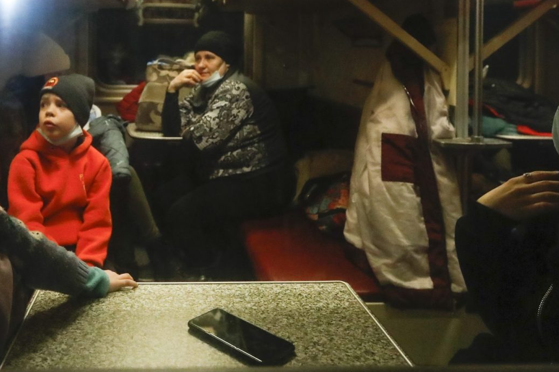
Operator: How far does the surface at (511, 261) sit from the surface at (380, 157)?
A. 18.6 feet B. 4.5 feet C. 7.3 feet D. 11.6 feet
Robot: B
Operator: i need the depth for the black trousers near (222, 216)
A. 10.2 feet B. 18.4 feet
Robot: A
Operator: How far does the camera sit from the camouflage bag near (158, 92)?
A. 60.7 feet B. 19.6 feet C. 34.5 feet D. 11.1 feet
Robot: D
